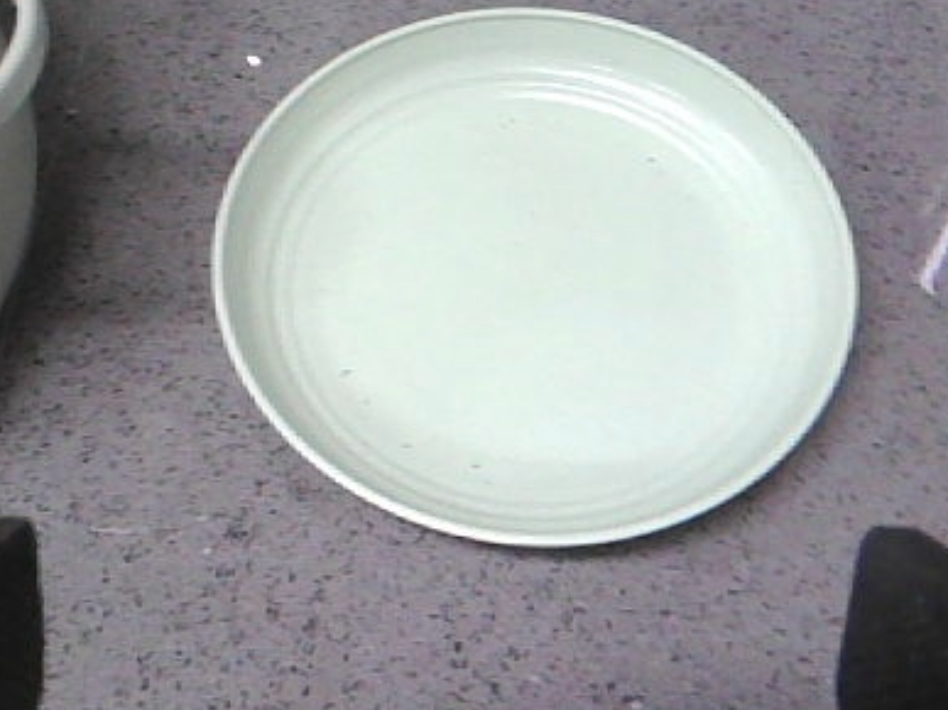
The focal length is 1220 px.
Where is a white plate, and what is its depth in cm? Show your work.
Position in the image: (535, 260)
Edges: (214, 277), (853, 277)
Span in pixels = 853 − 214 = 639 px
Real span ≈ 19.3 cm
Depth = focal length × real span ÷ span in pixels = 1220 × 19.3 ÷ 639 = 36.8 cm
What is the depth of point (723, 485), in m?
0.34
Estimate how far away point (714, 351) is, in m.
0.38
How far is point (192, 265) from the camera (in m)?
0.41
